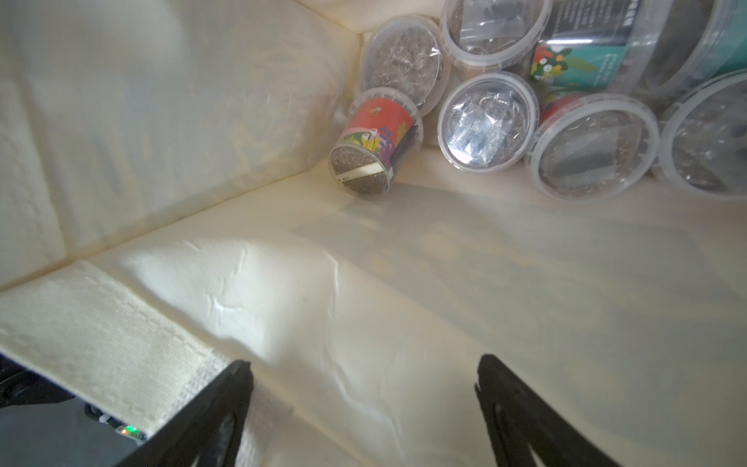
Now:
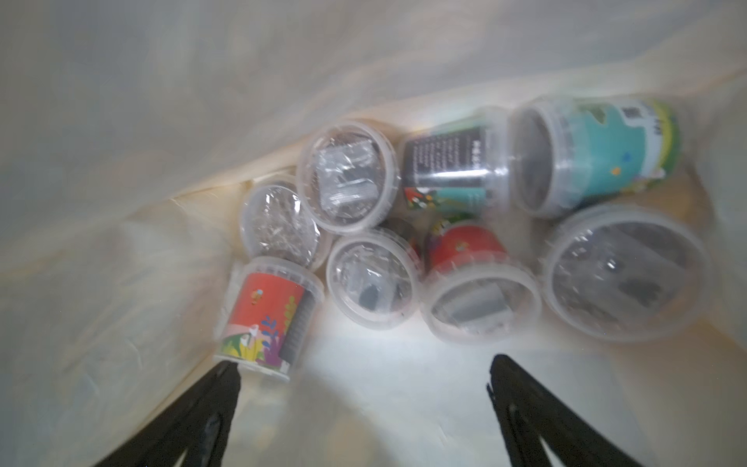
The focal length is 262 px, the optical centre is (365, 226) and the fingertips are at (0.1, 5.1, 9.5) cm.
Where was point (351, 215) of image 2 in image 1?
[487, 51]
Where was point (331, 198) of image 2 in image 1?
[473, 29]
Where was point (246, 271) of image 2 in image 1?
[365, 95]
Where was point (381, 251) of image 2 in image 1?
[503, 94]
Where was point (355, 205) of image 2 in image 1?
[496, 40]
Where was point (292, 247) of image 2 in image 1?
[409, 86]
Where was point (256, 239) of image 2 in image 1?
[375, 74]
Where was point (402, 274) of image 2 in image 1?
[517, 123]
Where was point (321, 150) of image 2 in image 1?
out of view
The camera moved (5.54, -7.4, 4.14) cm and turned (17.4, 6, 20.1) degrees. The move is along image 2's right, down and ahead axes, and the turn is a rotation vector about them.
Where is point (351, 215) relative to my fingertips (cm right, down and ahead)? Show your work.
Same point in image 1: (487, 51)
Lens distortion: small, but non-square pixels can throw off triangulation
Depth by eye ≈ 18.8 cm
Right of the camera = (x − centre x) × depth ÷ focal length = (351 − 365) × 18.8 ÷ 262 = -1.0 cm
Down from the camera = (y − centre y) × depth ÷ focal length = (215 − 226) × 18.8 ÷ 262 = -0.8 cm
From the fingertips = (right, down, depth) − fingertips = (-1.0, -0.8, 18.8) − (0.1, 5.1, 9.5) = (-1.1, -5.9, 9.3) cm
Between the fingers? no
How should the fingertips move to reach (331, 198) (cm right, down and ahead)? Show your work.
Same point in image 1: (473, 29)
Lens distortion: small, but non-square pixels can throw off triangulation
Depth by eye ≈ 19.0 cm
Right of the camera = (x − centre x) × depth ÷ focal length = (331 − 365) × 19.0 ÷ 262 = -2.5 cm
Down from the camera = (y − centre y) × depth ÷ focal length = (198 − 226) × 19.0 ÷ 262 = -2.0 cm
From the fingertips = (right, down, depth) − fingertips = (-2.5, -2.0, 19.0) − (0.1, 5.1, 9.5) = (-2.6, -7.1, 9.5) cm
Between the fingers? no
